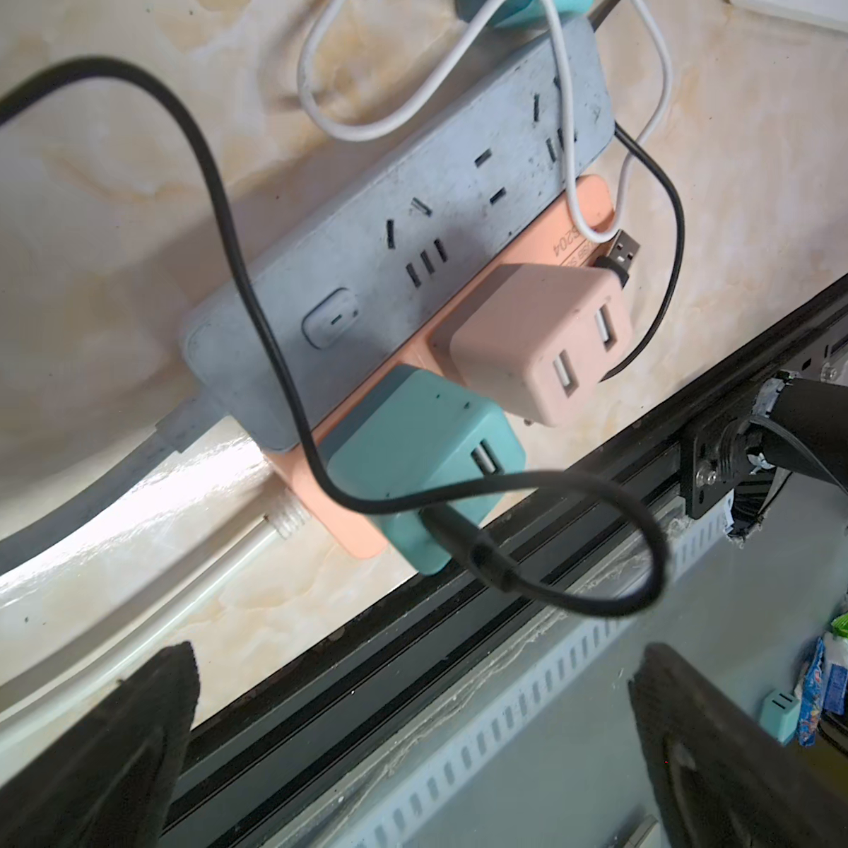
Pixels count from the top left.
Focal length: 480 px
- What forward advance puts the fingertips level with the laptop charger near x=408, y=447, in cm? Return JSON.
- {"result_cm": 4.0}
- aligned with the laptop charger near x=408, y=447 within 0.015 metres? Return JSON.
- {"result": false}
